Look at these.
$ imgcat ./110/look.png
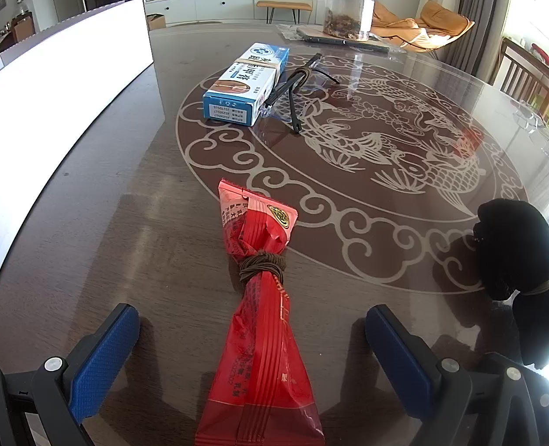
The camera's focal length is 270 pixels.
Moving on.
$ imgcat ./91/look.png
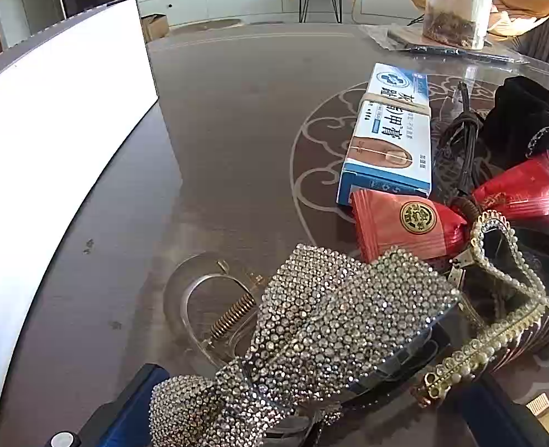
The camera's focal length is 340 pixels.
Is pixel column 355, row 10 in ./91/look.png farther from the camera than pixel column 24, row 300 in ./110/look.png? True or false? true
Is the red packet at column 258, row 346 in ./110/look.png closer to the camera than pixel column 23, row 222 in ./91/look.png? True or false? true
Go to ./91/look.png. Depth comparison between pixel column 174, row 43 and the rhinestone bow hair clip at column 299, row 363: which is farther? pixel column 174, row 43
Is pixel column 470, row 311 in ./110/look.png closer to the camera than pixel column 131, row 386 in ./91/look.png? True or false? false
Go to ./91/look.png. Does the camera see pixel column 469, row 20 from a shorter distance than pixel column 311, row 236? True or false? false
